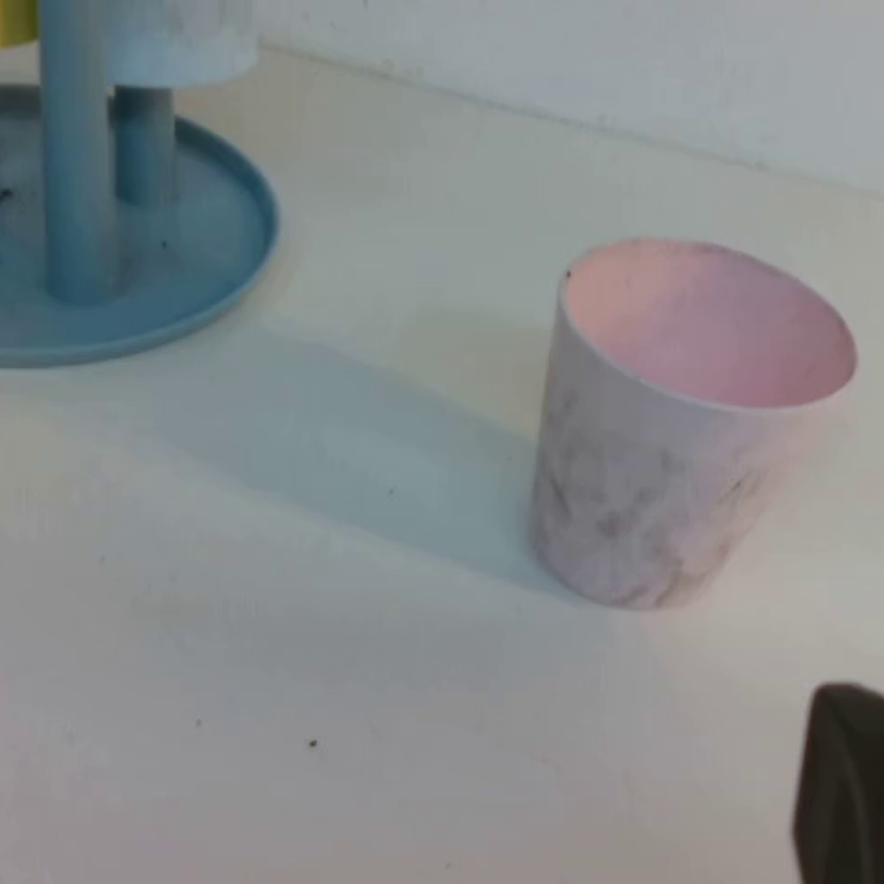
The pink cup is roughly 7 centimeters across.
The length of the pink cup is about 11 centimeters.
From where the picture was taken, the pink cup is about 35 centimeters away.
